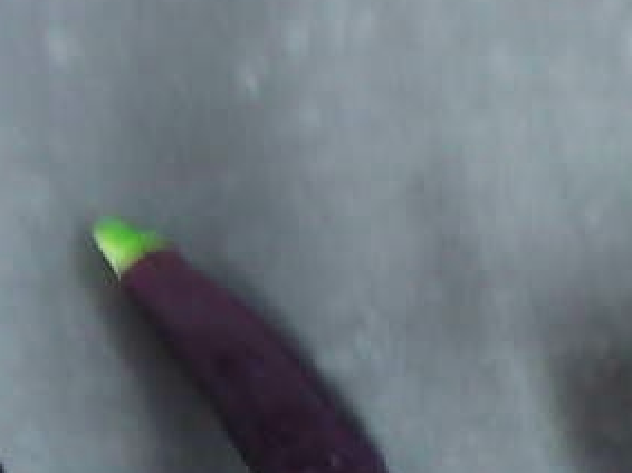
point [487, 340] distance from viewpoint: 41.8 cm
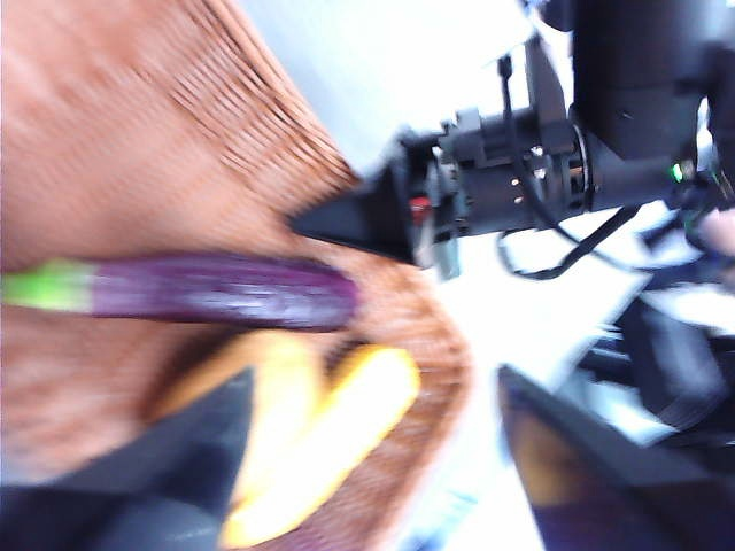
point [98, 53] distance from viewpoint: 24.9 cm
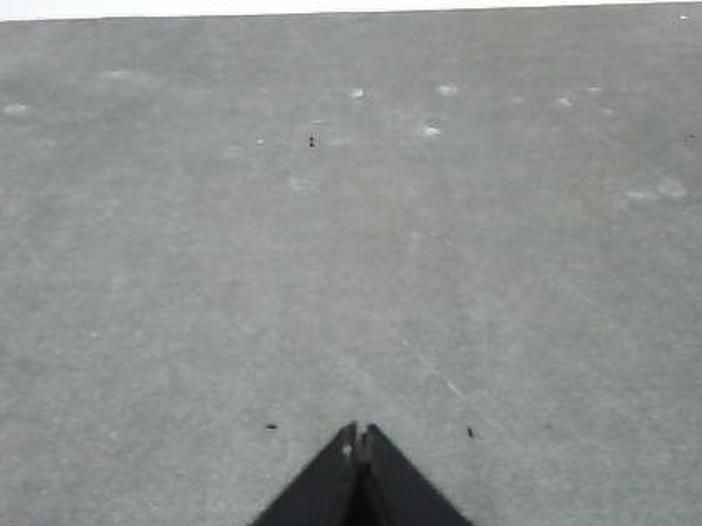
point [423, 215] distance from viewpoint: 40.4 cm
